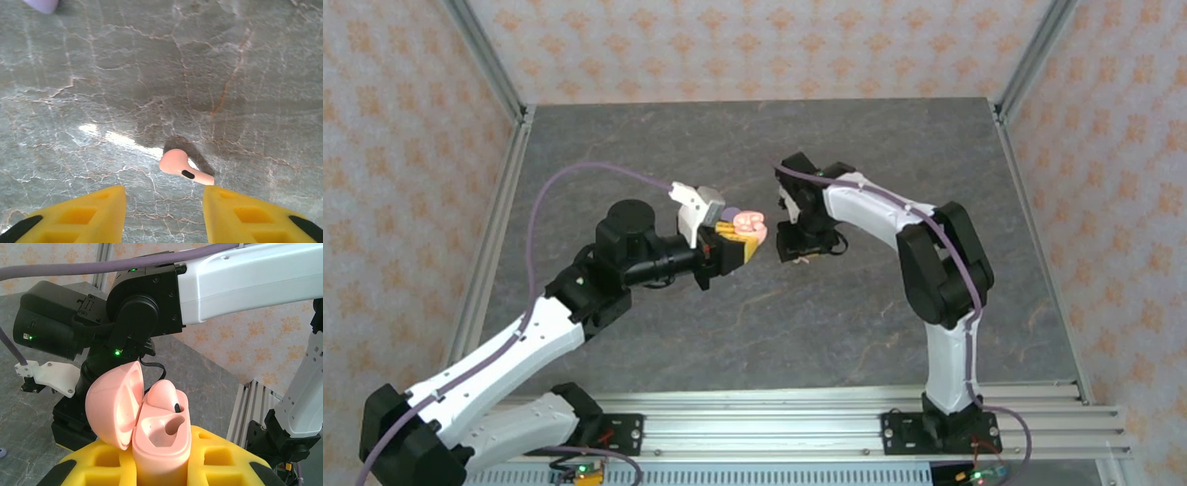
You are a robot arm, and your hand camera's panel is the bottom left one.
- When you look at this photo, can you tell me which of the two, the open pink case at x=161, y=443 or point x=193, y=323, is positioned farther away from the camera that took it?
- Point x=193, y=323 is farther.
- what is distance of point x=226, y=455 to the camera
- Close to 2.7 in.
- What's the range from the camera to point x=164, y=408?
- It's 3.3 in away.
